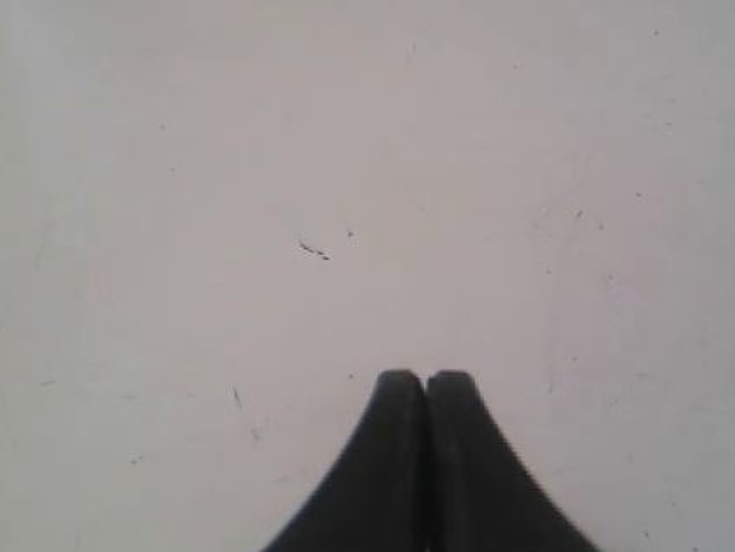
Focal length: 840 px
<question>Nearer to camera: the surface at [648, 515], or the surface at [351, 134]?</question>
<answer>The nearer one is the surface at [648, 515].</answer>
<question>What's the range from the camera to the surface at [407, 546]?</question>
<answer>It's about 7.8 centimeters away.</answer>
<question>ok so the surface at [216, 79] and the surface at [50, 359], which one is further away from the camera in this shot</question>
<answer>I think the surface at [216, 79].</answer>
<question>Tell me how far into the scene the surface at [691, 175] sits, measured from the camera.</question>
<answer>Somewhere near 34.9 centimeters.</answer>
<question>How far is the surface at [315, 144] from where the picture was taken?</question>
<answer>36.7 centimeters from the camera.</answer>
